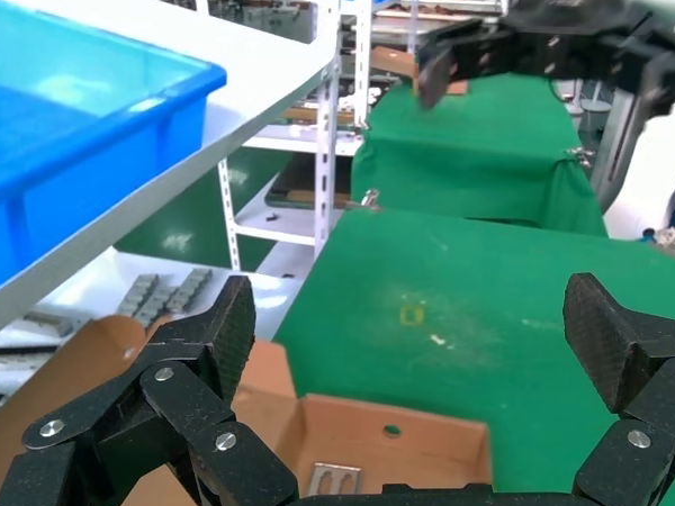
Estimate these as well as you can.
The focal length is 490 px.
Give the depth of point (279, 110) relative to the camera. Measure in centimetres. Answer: 57.0 cm, roughly.
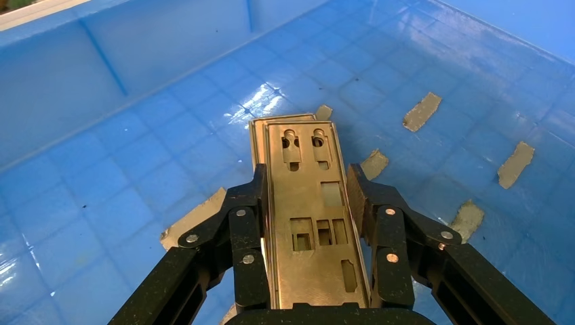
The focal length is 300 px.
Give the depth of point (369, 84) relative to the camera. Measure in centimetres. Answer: 23.2 cm, roughly.
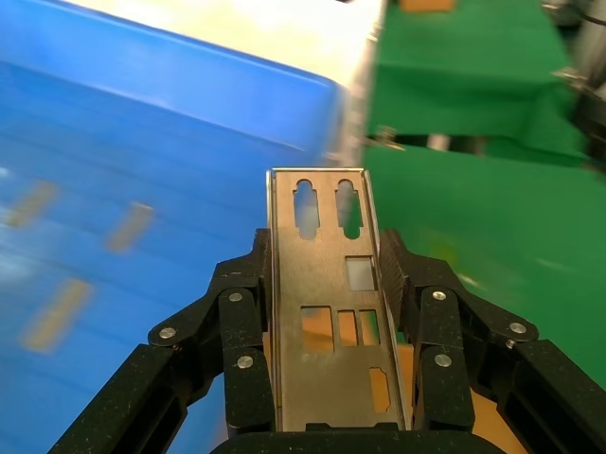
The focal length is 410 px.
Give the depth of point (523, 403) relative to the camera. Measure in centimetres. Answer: 9.7 cm, roughly.
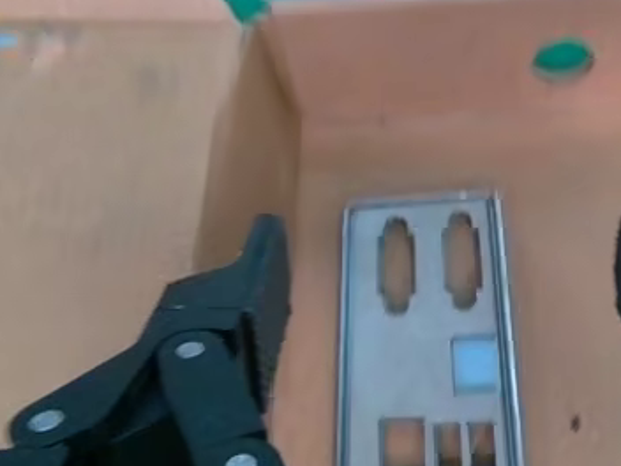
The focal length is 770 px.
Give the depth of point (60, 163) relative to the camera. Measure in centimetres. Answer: 19.6 cm, roughly.
